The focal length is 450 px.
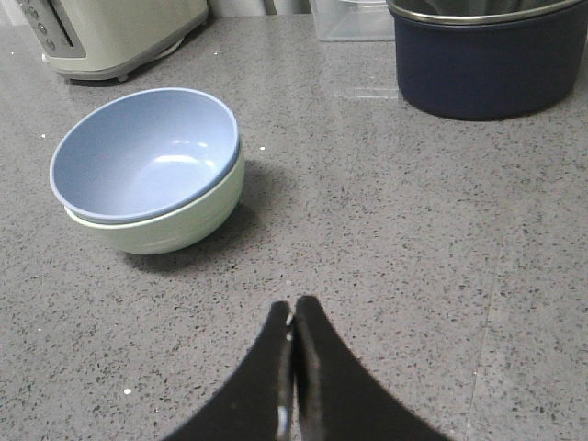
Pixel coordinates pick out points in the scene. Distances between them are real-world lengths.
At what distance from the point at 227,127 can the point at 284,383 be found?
0.288 metres

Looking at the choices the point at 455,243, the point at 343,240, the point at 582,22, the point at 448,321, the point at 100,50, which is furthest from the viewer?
the point at 100,50

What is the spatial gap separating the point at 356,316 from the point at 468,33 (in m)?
0.233

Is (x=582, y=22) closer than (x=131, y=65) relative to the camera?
Yes

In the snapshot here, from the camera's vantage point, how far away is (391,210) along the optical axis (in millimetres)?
332

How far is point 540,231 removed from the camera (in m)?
0.290

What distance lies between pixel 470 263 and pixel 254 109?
11.75 inches

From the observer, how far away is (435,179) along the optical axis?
0.348 metres

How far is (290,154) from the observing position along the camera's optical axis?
0.414 metres

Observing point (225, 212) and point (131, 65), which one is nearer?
point (225, 212)

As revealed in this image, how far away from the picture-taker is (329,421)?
64 millimetres

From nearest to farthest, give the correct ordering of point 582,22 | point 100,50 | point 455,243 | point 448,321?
point 448,321 → point 455,243 → point 582,22 → point 100,50

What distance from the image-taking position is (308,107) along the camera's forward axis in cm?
47.5

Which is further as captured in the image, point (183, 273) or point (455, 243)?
point (183, 273)

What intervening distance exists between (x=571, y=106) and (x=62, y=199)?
40.5cm

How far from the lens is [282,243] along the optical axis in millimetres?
329

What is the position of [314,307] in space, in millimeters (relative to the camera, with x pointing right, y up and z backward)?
(6, -23, -107)

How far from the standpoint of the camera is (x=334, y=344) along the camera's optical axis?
0.088m

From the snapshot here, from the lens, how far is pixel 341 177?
1.224 feet

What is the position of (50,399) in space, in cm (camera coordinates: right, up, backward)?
(-14.3, -11.2, -27.1)

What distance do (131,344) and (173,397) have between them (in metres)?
0.053

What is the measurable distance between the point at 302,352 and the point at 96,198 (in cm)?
29.9

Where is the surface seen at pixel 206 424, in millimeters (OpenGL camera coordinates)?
(-12, -30, -65)
